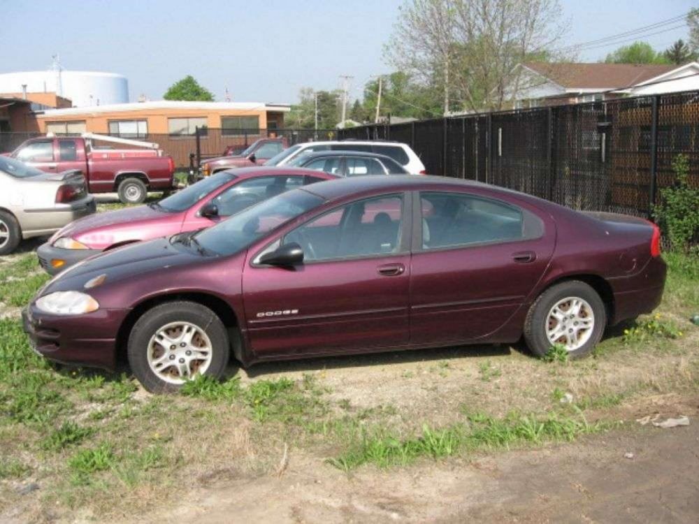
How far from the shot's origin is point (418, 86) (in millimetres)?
29562

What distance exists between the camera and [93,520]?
365 cm

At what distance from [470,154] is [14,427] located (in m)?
12.7

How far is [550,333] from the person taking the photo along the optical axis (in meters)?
5.93

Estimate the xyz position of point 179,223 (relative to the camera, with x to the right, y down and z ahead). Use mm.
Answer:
(-1784, -401, 7938)

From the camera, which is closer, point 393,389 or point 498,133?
point 393,389

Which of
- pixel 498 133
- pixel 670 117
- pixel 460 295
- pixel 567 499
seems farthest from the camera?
pixel 498 133

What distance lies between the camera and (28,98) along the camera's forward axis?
5312cm

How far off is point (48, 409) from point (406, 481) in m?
2.54

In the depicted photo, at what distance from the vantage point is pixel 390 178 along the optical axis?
6148 mm

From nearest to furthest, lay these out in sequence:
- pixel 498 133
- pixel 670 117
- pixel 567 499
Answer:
pixel 567 499 < pixel 670 117 < pixel 498 133

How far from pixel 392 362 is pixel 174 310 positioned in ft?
5.91

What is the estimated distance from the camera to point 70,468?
165 inches

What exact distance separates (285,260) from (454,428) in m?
1.63

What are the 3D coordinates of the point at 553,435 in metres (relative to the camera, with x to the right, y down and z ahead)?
(1.24, 1.06, 4.60)

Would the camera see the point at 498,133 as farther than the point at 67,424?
Yes

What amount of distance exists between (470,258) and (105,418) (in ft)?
9.24

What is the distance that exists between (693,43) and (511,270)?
3002 inches

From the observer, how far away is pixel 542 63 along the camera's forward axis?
28297mm

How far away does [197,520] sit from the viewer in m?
3.66

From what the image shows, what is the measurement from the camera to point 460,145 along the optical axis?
655 inches

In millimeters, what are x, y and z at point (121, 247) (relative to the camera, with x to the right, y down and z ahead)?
(-1917, -120, 6336)
